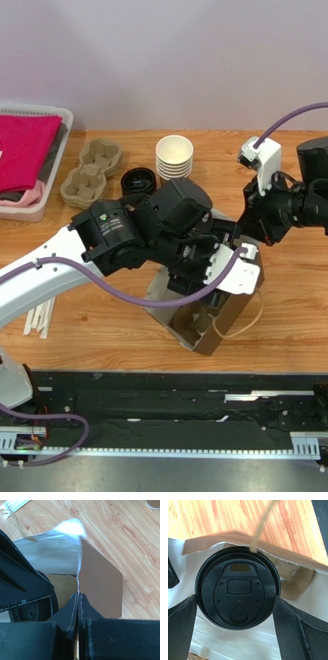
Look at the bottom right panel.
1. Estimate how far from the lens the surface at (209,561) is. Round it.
Somewhere near 13 cm.
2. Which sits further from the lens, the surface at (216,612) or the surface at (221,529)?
That would be the surface at (221,529).
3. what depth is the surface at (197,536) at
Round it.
It's 50 cm away.
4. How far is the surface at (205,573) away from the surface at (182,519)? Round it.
48 cm or so.
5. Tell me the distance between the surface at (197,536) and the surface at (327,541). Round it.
Best guess: 40 cm.
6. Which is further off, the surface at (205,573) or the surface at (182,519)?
The surface at (182,519) is the more distant one.
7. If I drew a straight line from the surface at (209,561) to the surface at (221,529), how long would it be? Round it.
Roughly 36 cm in a straight line.
